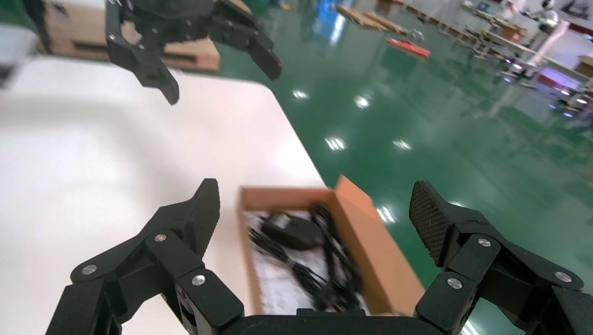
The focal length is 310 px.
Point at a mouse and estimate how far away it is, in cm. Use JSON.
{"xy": [289, 231], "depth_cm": 48.4}
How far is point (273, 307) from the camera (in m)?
0.413
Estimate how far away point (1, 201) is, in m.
0.460
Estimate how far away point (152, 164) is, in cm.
59.4
